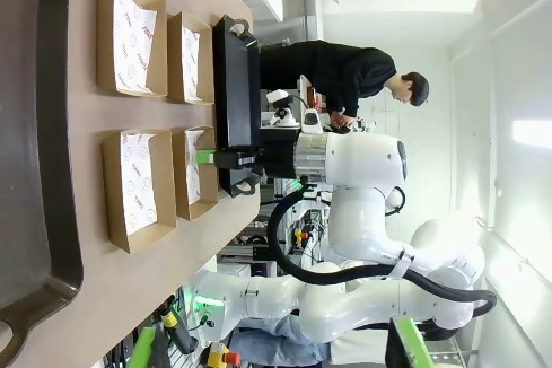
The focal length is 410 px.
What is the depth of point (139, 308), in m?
0.520
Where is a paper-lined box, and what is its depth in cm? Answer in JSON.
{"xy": [196, 180], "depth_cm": 72.6}
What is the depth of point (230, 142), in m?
0.881
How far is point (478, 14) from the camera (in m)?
3.853
